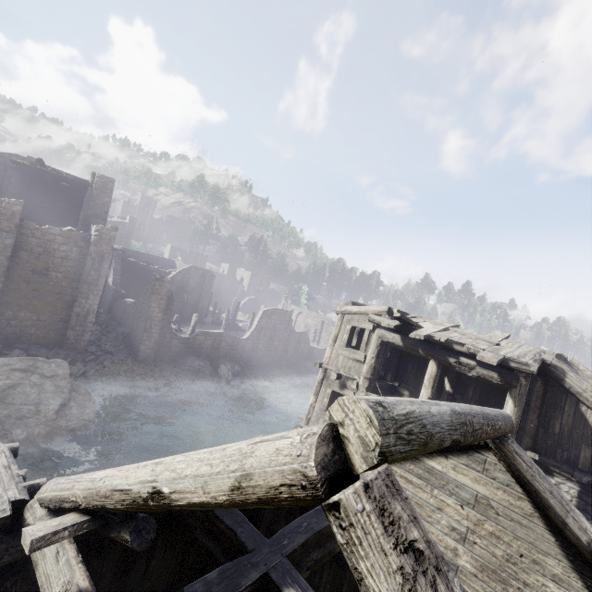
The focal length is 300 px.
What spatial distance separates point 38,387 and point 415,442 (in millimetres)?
17911

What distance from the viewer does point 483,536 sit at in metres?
4.81

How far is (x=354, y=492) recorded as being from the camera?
1534mm

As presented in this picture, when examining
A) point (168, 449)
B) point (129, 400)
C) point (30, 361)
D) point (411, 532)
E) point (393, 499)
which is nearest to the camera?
point (411, 532)

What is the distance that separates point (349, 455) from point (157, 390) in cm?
2345

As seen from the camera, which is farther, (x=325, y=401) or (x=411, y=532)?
(x=325, y=401)

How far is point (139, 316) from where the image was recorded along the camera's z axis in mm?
25656

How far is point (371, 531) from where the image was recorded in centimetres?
144

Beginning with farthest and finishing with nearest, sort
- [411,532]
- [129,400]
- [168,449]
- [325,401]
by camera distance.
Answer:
[129,400], [168,449], [325,401], [411,532]

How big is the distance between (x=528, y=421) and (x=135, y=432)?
60.9 feet

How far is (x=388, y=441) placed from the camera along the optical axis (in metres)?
1.80

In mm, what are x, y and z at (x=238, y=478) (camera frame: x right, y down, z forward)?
(-385, 1216, 1971)

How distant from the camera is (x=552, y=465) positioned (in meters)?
8.86

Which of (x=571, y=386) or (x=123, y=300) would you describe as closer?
(x=571, y=386)

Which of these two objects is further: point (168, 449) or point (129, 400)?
point (129, 400)

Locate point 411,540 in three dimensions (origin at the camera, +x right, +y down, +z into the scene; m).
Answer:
(0.55, 1.17, 1.42)

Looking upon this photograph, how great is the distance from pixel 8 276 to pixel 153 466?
2233 cm

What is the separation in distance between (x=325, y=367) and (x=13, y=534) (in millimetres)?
10121

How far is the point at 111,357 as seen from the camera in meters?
23.1

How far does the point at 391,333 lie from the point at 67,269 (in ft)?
69.1

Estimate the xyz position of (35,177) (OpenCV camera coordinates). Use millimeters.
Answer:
(-21800, -9951, 24781)

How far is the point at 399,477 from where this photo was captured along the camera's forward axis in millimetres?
5766

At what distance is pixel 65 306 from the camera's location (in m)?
20.1
